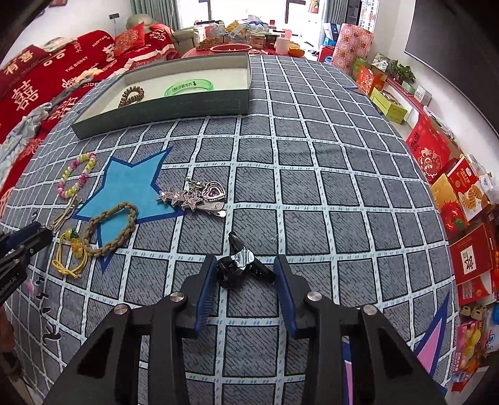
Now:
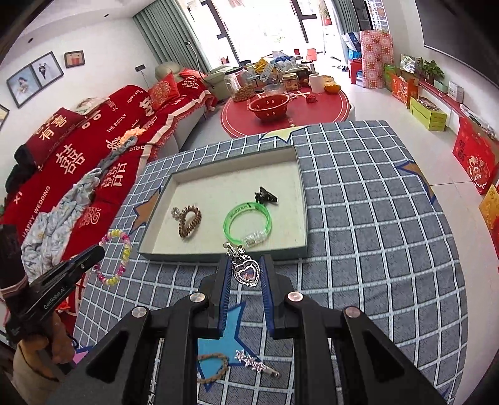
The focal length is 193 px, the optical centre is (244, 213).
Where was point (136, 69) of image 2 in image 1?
[110, 17]
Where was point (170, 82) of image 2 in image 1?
[139, 31]
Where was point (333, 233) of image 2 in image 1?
[276, 104]
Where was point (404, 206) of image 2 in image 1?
[350, 106]
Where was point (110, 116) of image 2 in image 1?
[72, 57]
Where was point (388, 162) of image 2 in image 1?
[337, 84]
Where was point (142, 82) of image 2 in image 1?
[111, 29]
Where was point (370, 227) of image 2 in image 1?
[315, 107]
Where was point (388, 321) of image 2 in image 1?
[350, 179]
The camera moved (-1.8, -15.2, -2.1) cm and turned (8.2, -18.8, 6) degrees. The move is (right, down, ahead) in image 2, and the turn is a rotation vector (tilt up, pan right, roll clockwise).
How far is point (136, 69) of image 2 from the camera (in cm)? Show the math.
In image 1: (110, 17)
Lens distortion: too large to triangulate
Estimated depth ≈ 191.2 cm
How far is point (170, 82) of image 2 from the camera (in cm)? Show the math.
In image 1: (139, 31)
Lens distortion: too large to triangulate
Estimated depth ≈ 169.6 cm
